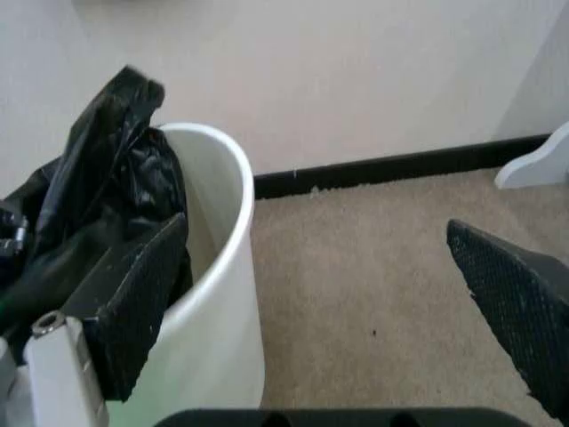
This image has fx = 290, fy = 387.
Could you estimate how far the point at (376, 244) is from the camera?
About 59.5 centimetres

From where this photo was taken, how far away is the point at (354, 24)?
About 55.5 centimetres

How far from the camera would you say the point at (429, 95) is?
About 62.0 centimetres

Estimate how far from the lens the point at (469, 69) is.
About 59.5 centimetres

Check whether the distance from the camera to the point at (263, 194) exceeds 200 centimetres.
No

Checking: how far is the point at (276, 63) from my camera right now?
About 58.8 centimetres

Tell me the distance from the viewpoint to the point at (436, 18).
About 55.0 centimetres

